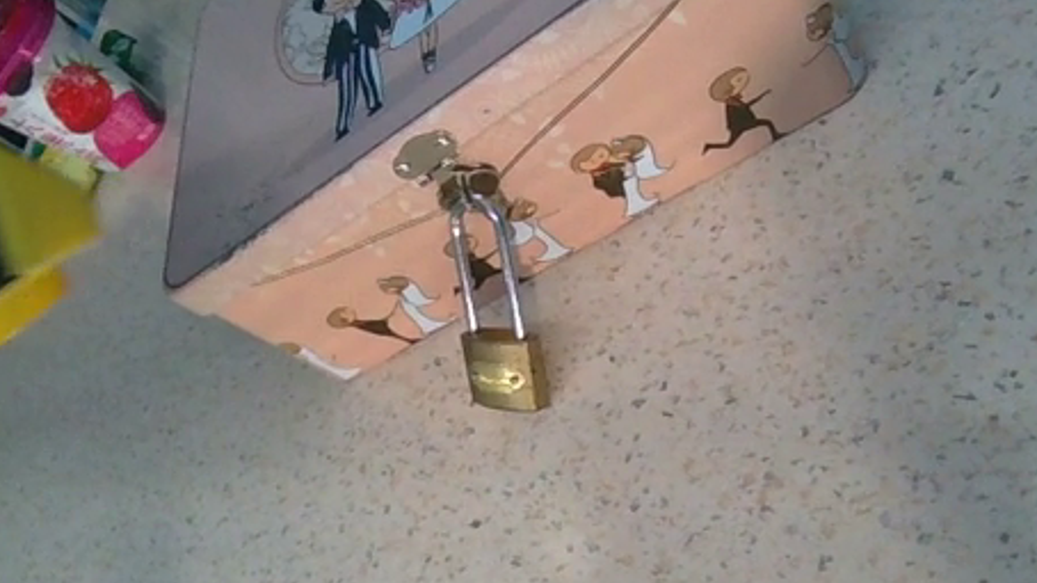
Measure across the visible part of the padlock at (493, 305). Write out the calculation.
Real span ≈ 7.3 cm
Edges: (470, 192), (514, 409)
Span in the image = √((514 − 470)² + (409 − 192)²) = 221 px
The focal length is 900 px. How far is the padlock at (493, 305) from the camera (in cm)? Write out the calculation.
Depth = focal length × real span / span in the image = 900 × 7.3 / 221 = 29.7 cm
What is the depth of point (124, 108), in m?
0.588
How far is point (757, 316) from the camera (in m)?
0.272
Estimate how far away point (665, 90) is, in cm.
26.6
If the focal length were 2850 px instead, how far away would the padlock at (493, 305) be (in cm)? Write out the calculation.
Depth = focal length × real span / span in the image = 2850 × 7.3 / 221 = 94.1 cm
